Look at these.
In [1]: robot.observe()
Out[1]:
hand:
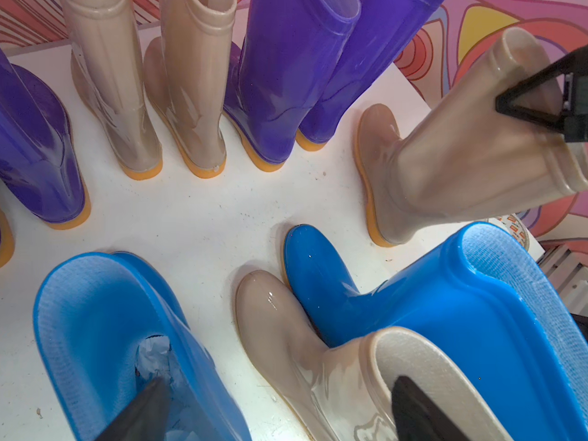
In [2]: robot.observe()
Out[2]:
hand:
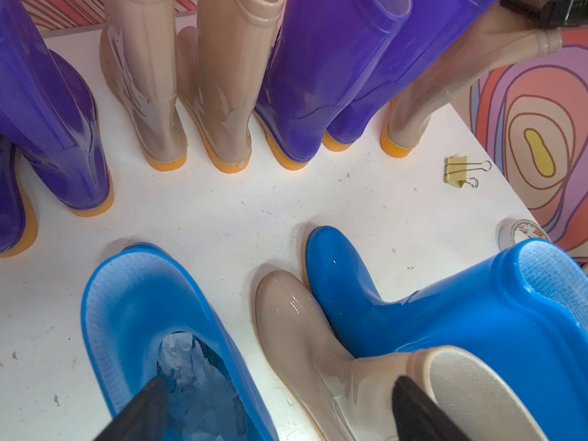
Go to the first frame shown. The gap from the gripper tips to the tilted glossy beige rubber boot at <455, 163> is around 0.36 meters.
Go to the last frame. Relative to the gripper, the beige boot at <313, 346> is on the right.
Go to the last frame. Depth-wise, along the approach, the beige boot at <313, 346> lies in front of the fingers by 0.18 meters.
